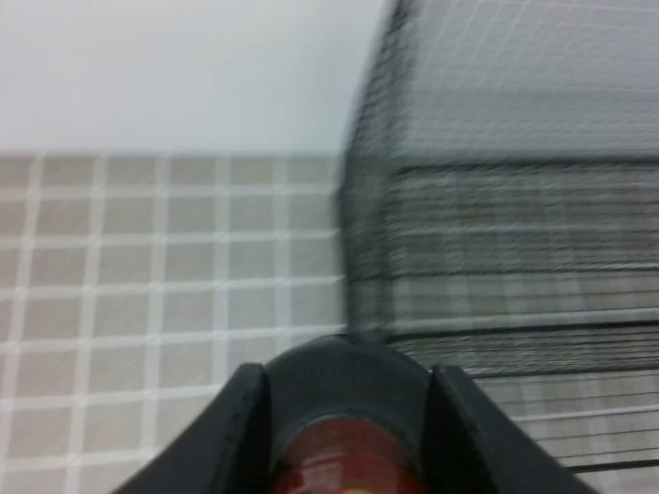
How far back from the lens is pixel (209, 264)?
0.503 metres.
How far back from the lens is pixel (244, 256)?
0.509 metres.
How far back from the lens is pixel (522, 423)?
0.475 metres.
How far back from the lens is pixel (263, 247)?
0.513 metres.
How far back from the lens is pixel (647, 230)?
0.559 metres.
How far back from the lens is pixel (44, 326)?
0.469 metres.
